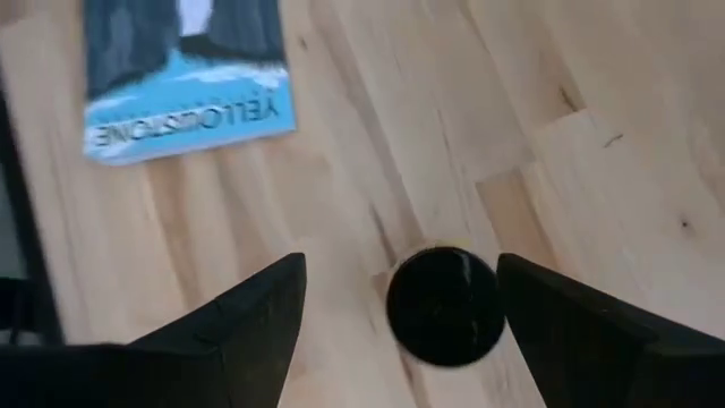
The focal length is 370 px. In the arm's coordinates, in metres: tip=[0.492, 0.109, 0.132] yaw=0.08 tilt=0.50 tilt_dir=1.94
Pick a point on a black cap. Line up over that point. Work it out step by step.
Black cap: pixel (445, 306)
Where the gripper would land: (409, 264)
Error right in the image ≈ 0.013 m
Error up in the image ≈ -0.014 m
Image right, in the arm's axes = (cos(yaw), sin(yaw)) = (cos(0.08), sin(0.08)) = (0.997, 0.080)
Image up, in the arm's axes = (-sin(yaw), cos(yaw)) = (-0.080, 0.997)
Move = error right × image right + error up × image up = 0.013 × (0.997, 0.080) + (-0.014) × (-0.080, 0.997) = (0.014, -0.013) m
Goal = tip + move = (0.492, 0.109) + (0.014, -0.013) = (0.506, 0.096) m
Distance to move = √(0.014² + (-0.013)²) = 0.019 m
Lined up before moving (within 0.02 m)? 0.019 < 0.02, so yes
